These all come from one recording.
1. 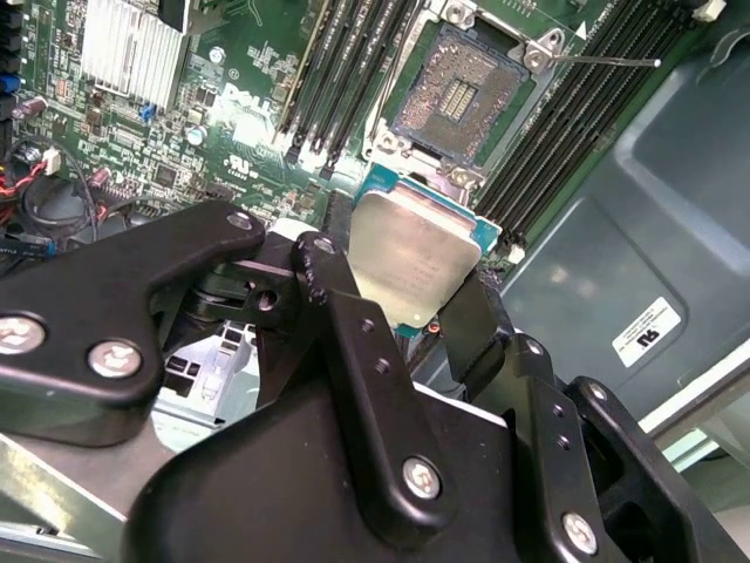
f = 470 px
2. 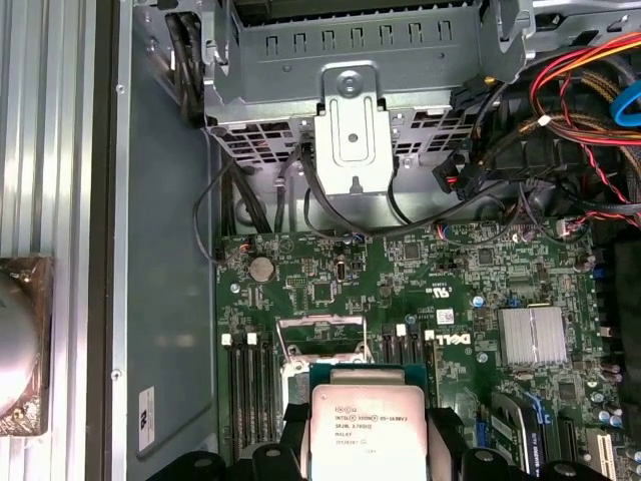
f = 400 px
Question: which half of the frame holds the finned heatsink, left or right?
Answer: Right.

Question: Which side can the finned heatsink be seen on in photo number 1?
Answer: Left.

